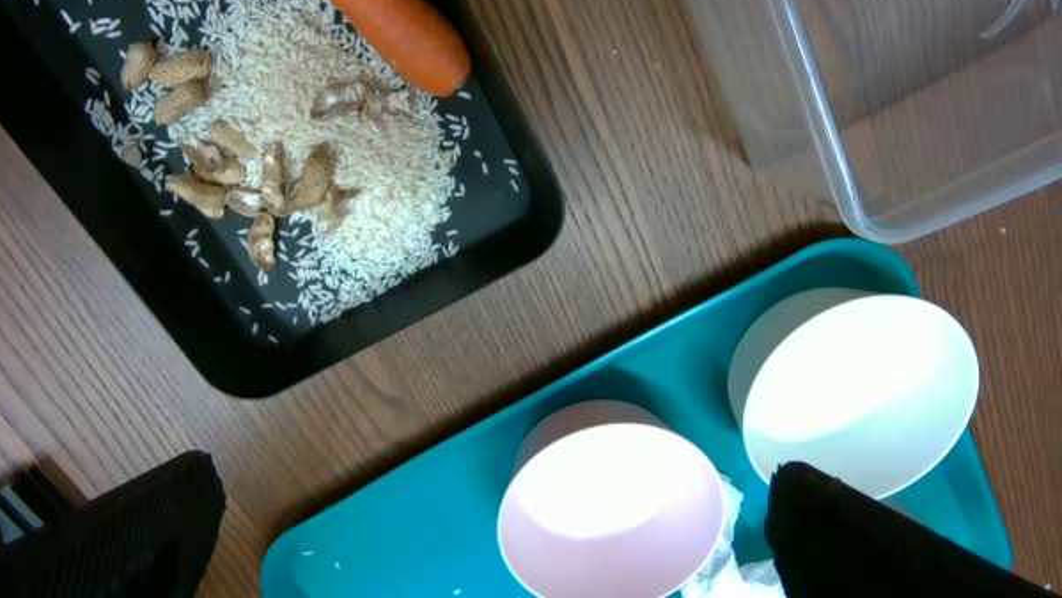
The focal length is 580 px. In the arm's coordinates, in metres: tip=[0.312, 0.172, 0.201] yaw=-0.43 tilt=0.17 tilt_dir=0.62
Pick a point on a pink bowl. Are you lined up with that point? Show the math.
Pink bowl: at (610, 503)
Going straight down, the gripper lands at: (461, 221)
Error right in the image ≈ 0.087 m
Error up in the image ≈ -0.173 m
Image right, in the arm's axes = (cos(yaw), sin(yaw)) = (cos(-0.43), sin(-0.43)) = (0.909, -0.417)
Image up, in the arm's axes = (-sin(yaw), cos(yaw)) = (0.417, 0.909)
Move = error right · image right + error up · image up = 0.087 · (0.909, -0.417) + (-0.173) · (0.417, 0.909) = (0.007, -0.194) m
Target = tip + move = (0.312, 0.172) + (0.007, -0.194) = (0.319, -0.022) m
Length of the move = √(0.007² + (-0.194)²) = 0.194 m
Lined up (within 0.02 m)? 0.194 ≥ 0.02, so no
